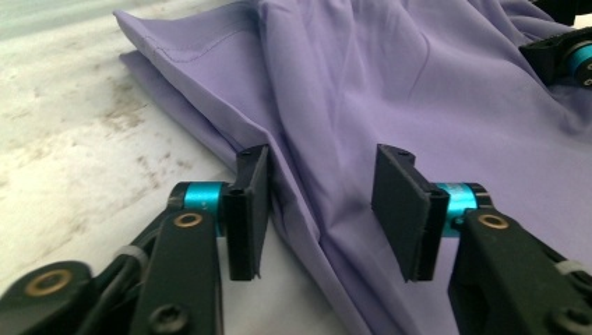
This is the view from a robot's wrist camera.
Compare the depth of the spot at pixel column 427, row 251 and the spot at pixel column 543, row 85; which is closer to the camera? spot at pixel column 427, row 251
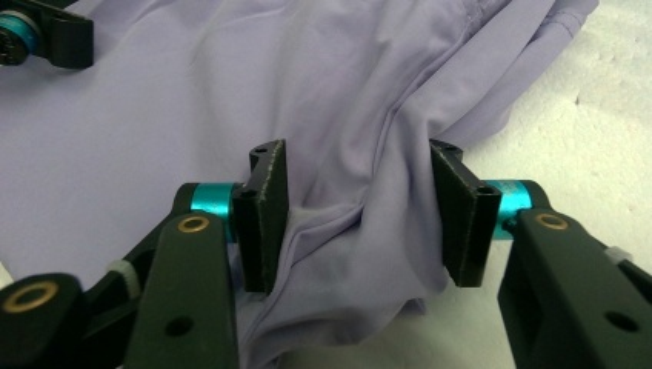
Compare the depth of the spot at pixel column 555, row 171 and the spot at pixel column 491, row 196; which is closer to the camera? spot at pixel column 491, row 196
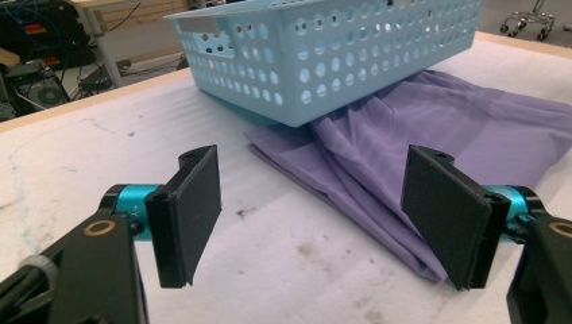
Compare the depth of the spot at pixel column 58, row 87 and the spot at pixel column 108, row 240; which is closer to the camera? spot at pixel column 108, row 240
